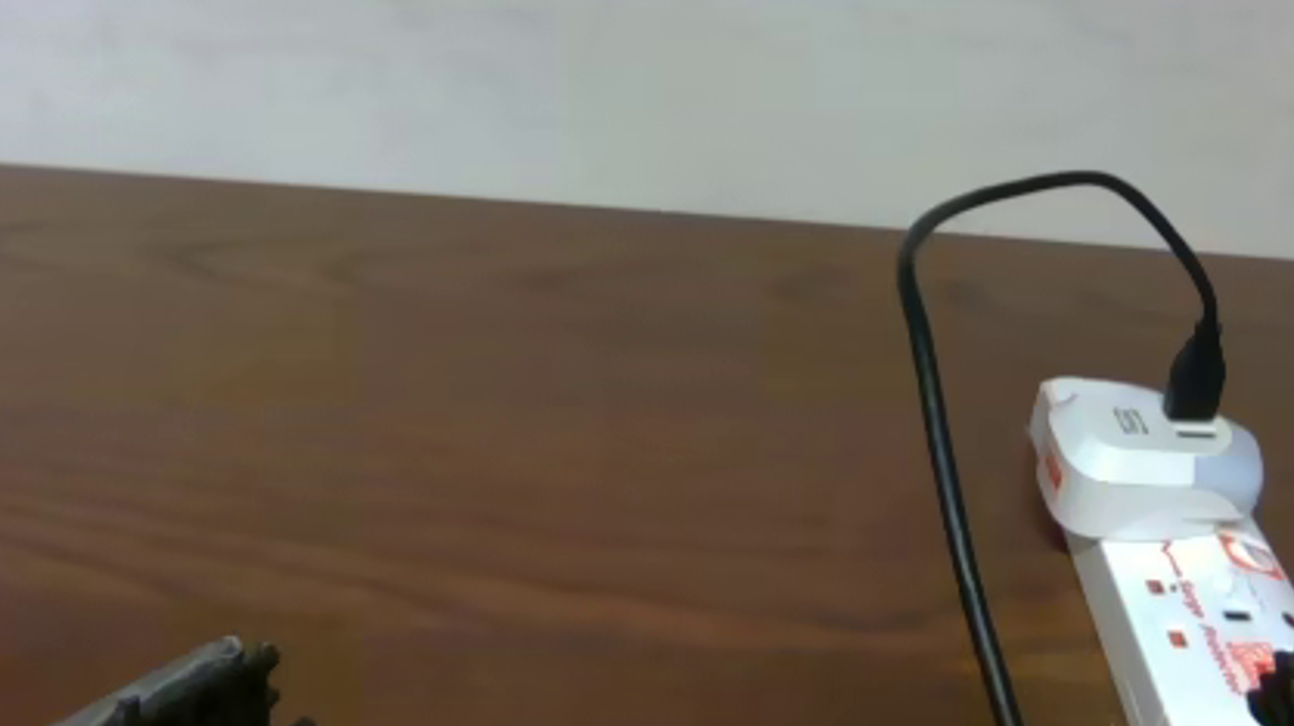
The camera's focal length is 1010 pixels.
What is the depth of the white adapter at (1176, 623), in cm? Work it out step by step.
Physical size ≈ 6.1 cm
Endpoints: (1106, 650), (1286, 583)
Apparent size = sqrt((1286 - 1106)^2 + (650 - 583)^2) = 192 px
Distance = focal length * physical size / apparent size = 1010 * 6.1 / 192 = 32.1 cm
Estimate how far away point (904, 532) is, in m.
0.364
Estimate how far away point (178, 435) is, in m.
0.396
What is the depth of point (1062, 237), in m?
0.599
